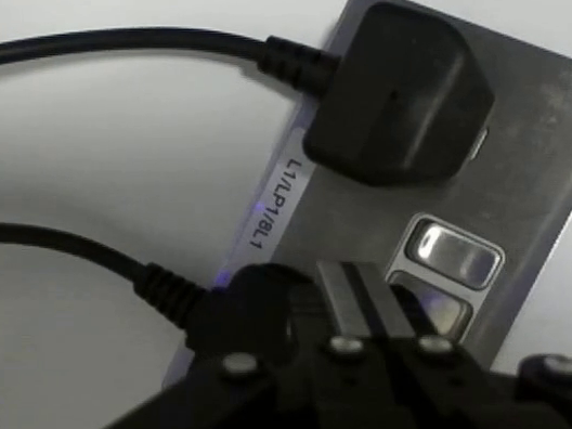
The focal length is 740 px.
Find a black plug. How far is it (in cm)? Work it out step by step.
Position in the image: (406, 91)
Endpoints: (368, 184), (447, 21)
Size in pixels = √((447 − 368)² + (184 − 21)²) = 181 px
Actual size ≈ 4.8 cm
Distance = focal length × actual size / size in pixels = 740 × 4.8 / 181 = 19.6 cm
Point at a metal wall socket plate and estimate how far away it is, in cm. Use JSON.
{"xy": [564, 99], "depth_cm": 21.0}
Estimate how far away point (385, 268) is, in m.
0.224
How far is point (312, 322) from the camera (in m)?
0.140
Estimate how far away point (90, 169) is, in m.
0.261
